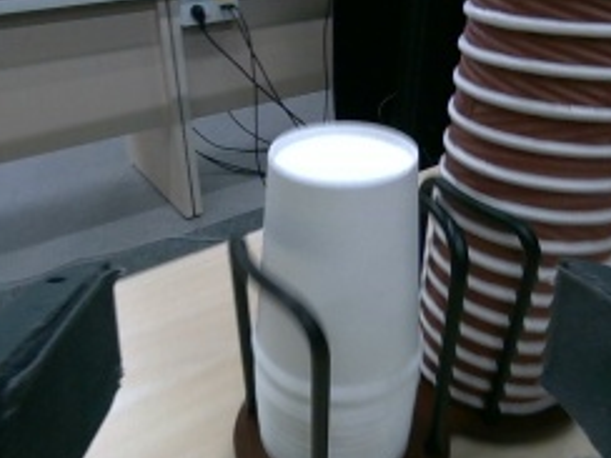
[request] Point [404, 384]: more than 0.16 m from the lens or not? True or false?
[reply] true
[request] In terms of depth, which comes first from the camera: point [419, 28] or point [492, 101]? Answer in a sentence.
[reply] For point [419, 28] versus point [492, 101], closer to the camera is point [492, 101].
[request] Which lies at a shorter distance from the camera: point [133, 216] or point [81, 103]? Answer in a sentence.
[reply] In this photo, of point [133, 216] and point [81, 103], the one closer to the camera is point [81, 103].
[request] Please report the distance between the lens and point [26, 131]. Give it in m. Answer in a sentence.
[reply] In this image, the depth of point [26, 131] is roughly 1.34 m.
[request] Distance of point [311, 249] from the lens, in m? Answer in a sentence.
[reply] Measured from the camera, point [311, 249] is 0.19 m away.
